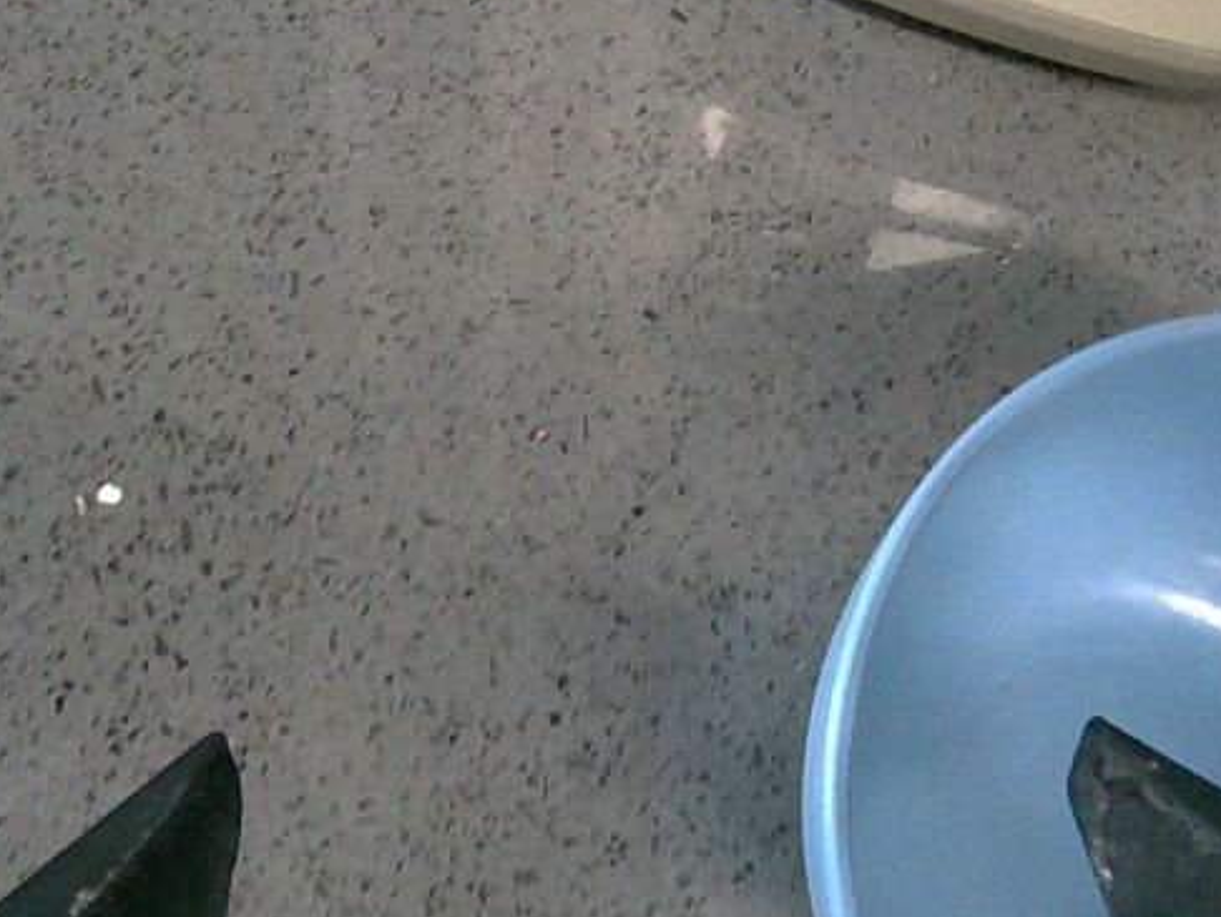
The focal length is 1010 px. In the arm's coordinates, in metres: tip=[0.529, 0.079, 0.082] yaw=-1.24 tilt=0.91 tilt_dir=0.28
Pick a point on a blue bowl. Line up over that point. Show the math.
Blue bowl: at (1129, 548)
Spot straight below the gripper: (568, 833)
Error right in the picture ≈ 0.091 m
Error up in the picture ≈ 0.045 m
Picture right, in the arm's axes = (cos(yaw), sin(yaw)) = (cos(-1.24), sin(-1.24)) = (0.325, -0.946)
Picture up, in the arm's axes = (-sin(yaw), cos(yaw)) = (0.946, 0.325)
Move = error right · picture right + error up · picture up = 0.091 · (0.325, -0.946) + 0.045 · (0.946, 0.325) = (0.072, -0.071) m
New position = tip + move = (0.529, 0.079) + (0.072, -0.071) = (0.601, 0.008) m
Length of the move = √(0.072² + (-0.071)²) = 0.101 m
Lined up before the move (within 0.02 m)? 0.101 ≥ 0.02, so no
